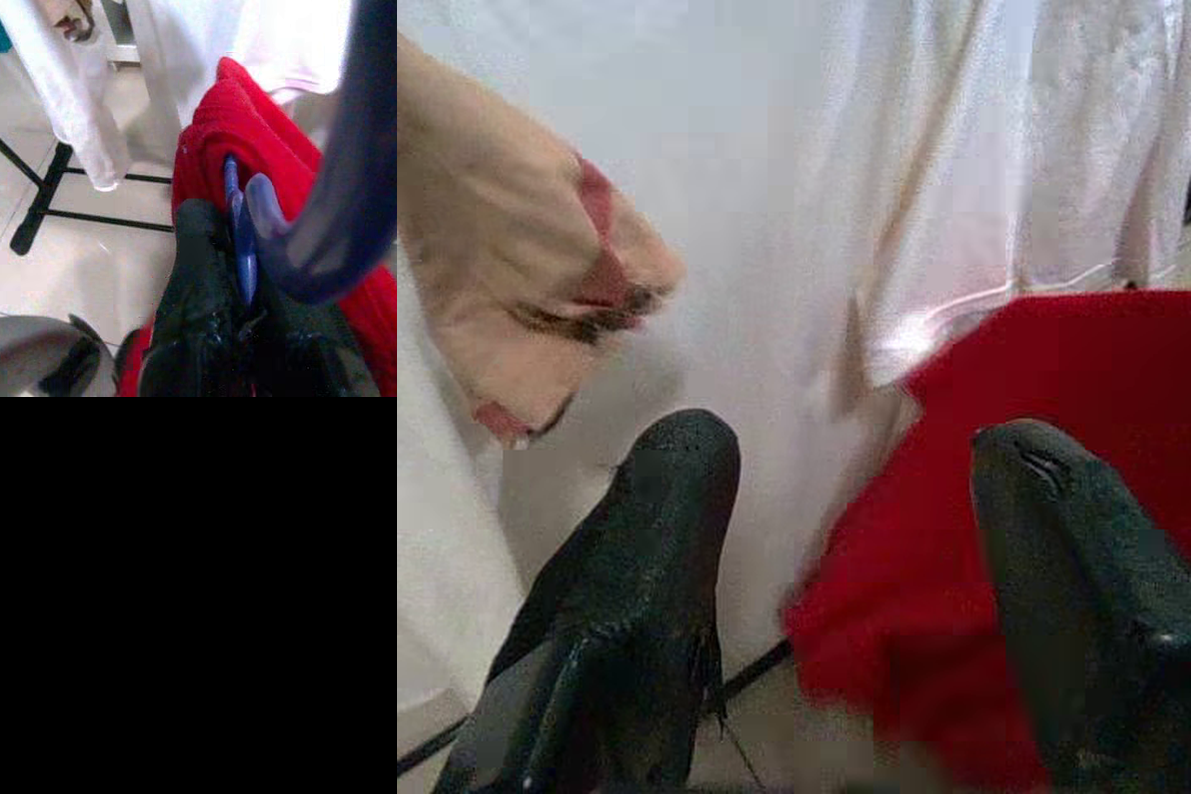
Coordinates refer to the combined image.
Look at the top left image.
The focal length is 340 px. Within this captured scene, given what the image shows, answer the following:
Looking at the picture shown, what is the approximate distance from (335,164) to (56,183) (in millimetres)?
1003

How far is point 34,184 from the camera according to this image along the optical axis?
993 mm

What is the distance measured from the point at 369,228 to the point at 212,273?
0.029m

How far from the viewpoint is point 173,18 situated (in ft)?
1.303

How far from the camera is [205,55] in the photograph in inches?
16.04

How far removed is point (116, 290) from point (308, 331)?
789 millimetres

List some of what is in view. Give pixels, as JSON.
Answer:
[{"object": "blue hanger", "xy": [241, 236]}]

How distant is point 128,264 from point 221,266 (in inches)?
31.06

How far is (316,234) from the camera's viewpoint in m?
0.059

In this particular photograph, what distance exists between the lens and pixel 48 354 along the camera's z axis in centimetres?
37.6

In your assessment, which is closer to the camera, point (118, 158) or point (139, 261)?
point (118, 158)

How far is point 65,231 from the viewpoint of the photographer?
0.891 m

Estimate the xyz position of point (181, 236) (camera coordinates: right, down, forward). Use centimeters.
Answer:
(-0.4, 0.9, 7.7)

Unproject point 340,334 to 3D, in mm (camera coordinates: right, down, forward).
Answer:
(26, 25, 61)

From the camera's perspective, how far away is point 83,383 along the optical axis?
0.416 meters

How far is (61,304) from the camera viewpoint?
0.797m

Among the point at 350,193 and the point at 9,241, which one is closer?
the point at 350,193

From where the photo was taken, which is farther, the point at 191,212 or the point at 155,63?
the point at 155,63
